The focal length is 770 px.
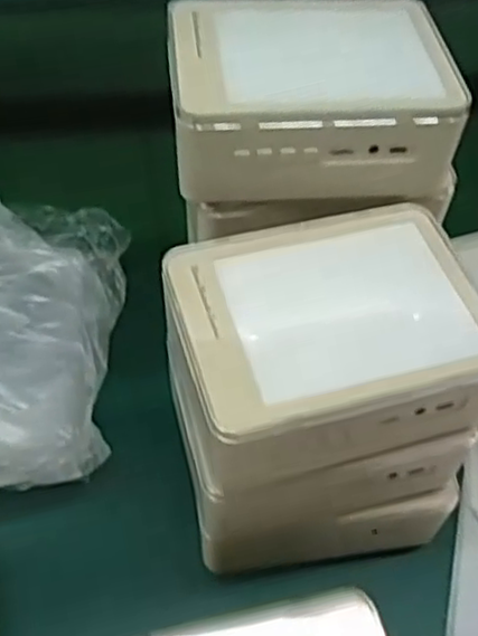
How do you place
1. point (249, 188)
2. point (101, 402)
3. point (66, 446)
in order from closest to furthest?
point (249, 188) < point (66, 446) < point (101, 402)

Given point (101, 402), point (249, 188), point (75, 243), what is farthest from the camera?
point (75, 243)

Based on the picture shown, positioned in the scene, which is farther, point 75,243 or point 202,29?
point 75,243

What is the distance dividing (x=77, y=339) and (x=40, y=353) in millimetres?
24

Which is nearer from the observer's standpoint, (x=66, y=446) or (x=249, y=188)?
(x=249, y=188)

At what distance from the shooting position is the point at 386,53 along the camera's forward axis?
380 mm

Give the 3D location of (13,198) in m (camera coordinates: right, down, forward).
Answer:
(-0.261, -0.140, 0.885)

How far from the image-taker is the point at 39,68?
0.88m

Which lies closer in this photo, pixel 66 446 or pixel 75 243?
pixel 66 446

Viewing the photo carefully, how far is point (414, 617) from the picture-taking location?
0.44 m

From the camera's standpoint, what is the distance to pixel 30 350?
47.1 cm

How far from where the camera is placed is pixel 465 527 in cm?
46.4

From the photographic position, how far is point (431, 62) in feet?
1.23

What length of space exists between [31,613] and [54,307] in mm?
177

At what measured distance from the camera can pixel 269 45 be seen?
0.38m

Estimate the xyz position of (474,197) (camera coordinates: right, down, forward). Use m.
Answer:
(0.451, -0.233, 1.450)

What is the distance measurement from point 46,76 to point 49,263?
462 mm

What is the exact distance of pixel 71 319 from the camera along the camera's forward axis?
47.6 centimetres

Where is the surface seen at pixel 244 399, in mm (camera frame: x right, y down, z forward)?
(2, 33, 320)

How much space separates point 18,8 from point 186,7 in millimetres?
543

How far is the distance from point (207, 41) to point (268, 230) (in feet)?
0.33

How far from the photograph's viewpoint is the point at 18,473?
16.68 inches

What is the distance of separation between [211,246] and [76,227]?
8.21 inches
